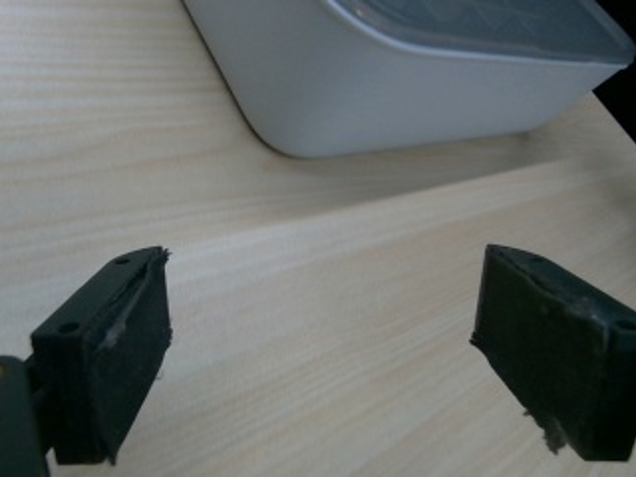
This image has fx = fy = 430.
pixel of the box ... <406, 68>
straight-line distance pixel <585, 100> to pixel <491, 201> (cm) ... 32.5
